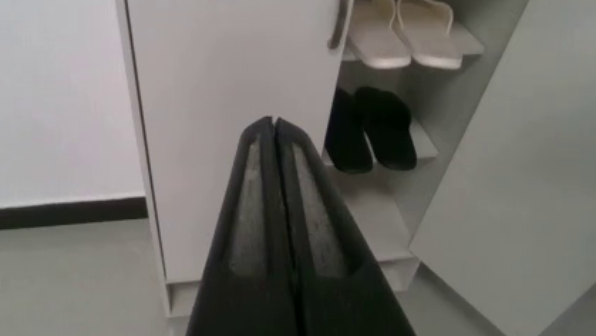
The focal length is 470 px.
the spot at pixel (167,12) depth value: 48 centimeters.
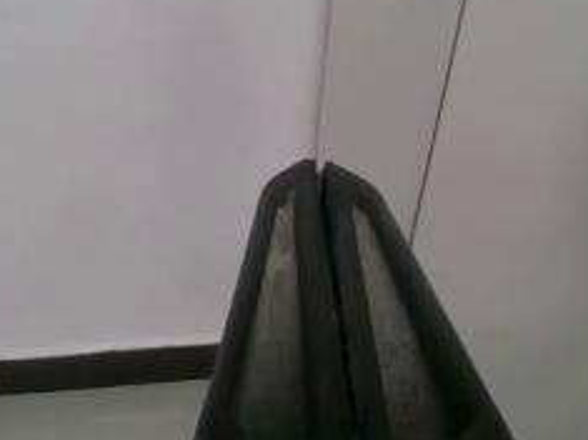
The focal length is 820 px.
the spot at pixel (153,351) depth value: 114 centimeters.
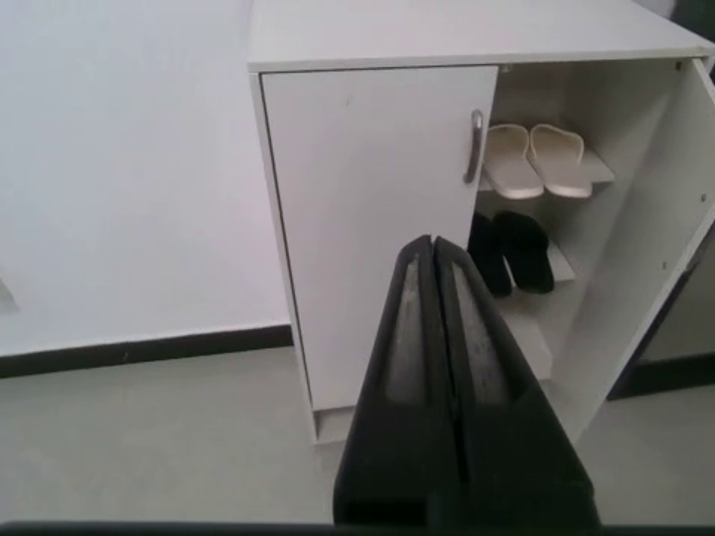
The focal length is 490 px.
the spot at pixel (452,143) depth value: 58 centimeters.
